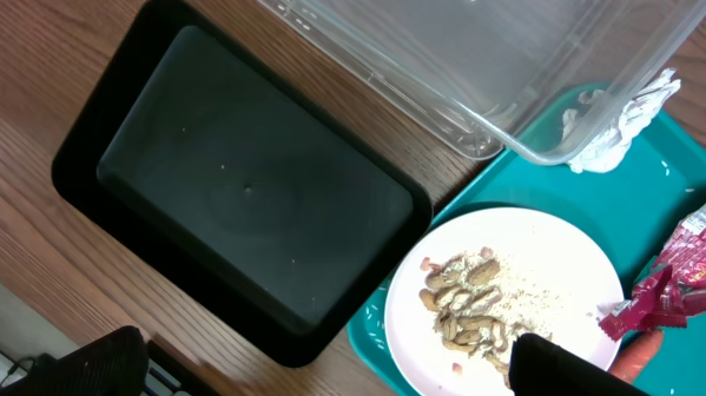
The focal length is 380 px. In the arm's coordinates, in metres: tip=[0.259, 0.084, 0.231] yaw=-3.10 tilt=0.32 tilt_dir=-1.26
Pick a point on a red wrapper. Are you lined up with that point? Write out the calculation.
Red wrapper: pixel (667, 299)
Spot straight below the gripper: (353, 212)
Gap right in the picture ≈ 0.243 m
Gap up in the picture ≈ -0.058 m
Picture right, in the arm's axes = (cos(yaw), sin(yaw)) = (cos(-3.10), sin(-3.10)) = (-0.999, -0.042)
Picture up, in the arm's axes = (-sin(yaw), cos(yaw)) = (0.042, -0.999)
Move = gap right * picture right + gap up * picture up = 0.243 * (-0.999, -0.042) + (-0.058) * (0.042, -0.999) = (-0.245, 0.048) m
New position = tip + move = (0.259, 0.084) + (-0.245, 0.048) = (0.014, 0.132) m
Distance to move = sqrt((-0.245)^2 + 0.048^2) = 0.250 m
Lined up (within 0.02 m)? 0.250 >= 0.02, so no
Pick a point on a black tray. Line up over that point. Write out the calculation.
Black tray: pixel (217, 172)
Spot straight below the gripper: (353, 212)
Gap right in the picture ≈ -0.119 m
Gap up in the picture ≈ 0.033 m
Picture right, in the arm's axes = (cos(yaw), sin(yaw)) = (cos(-3.10), sin(-3.10)) = (-0.999, -0.042)
Picture up, in the arm's axes = (-sin(yaw), cos(yaw)) = (0.042, -0.999)
Move = gap right * picture right + gap up * picture up = -0.119 * (-0.999, -0.042) + 0.033 * (0.042, -0.999) = (0.120, -0.028) m
New position = tip + move = (0.259, 0.084) + (0.120, -0.028) = (0.379, 0.056) m
Distance to move = sqrt(0.120^2 + (-0.028)^2) = 0.123 m
Lined up before the move (within 0.02 m)? 0.123 >= 0.02, so no
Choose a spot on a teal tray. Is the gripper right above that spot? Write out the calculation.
Teal tray: pixel (626, 205)
Spot straight below the gripper: (353, 212)
Gap right in the picture ≈ 0.219 m
Gap up in the picture ≈ 0.011 m
Picture right, in the arm's axes = (cos(yaw), sin(yaw)) = (cos(-3.10), sin(-3.10)) = (-0.999, -0.042)
Picture up, in the arm's axes = (-sin(yaw), cos(yaw)) = (0.042, -0.999)
Move = gap right * picture right + gap up * picture up = 0.219 * (-0.999, -0.042) + 0.011 * (0.042, -0.999) = (-0.218, -0.020) m
New position = tip + move = (0.259, 0.084) + (-0.218, -0.020) = (0.041, 0.064) m
Distance to move = sqrt((-0.218)^2 + (-0.020)^2) = 0.219 m
Lined up (within 0.02 m)? 0.219 >= 0.02, so no
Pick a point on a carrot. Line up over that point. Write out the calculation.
Carrot: pixel (639, 352)
Spot straight below the gripper: (353, 212)
Gap right in the picture ≈ 0.234 m
Gap up in the picture ≈ -0.107 m
Picture right, in the arm's axes = (cos(yaw), sin(yaw)) = (cos(-3.10), sin(-3.10)) = (-0.999, -0.042)
Picture up, in the arm's axes = (-sin(yaw), cos(yaw)) = (0.042, -0.999)
Move = gap right * picture right + gap up * picture up = 0.234 * (-0.999, -0.042) + (-0.107) * (0.042, -0.999) = (-0.238, 0.097) m
New position = tip + move = (0.259, 0.084) + (-0.238, 0.097) = (0.021, 0.181) m
Distance to move = sqrt((-0.238)^2 + 0.097^2) = 0.257 m
Lined up before the move (within 0.02 m)? 0.257 >= 0.02, so no
